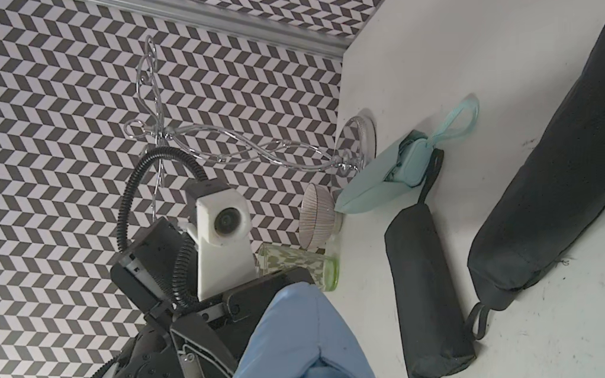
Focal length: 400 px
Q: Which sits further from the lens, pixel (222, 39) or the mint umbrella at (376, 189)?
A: pixel (222, 39)
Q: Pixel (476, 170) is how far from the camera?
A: 39.5 centimetres
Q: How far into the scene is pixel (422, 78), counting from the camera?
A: 52.8 centimetres
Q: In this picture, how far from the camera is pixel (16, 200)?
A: 66.1 centimetres
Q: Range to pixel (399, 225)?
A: 45.3 centimetres
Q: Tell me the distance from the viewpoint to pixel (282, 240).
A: 79.7 centimetres
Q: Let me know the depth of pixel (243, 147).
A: 79.3 centimetres
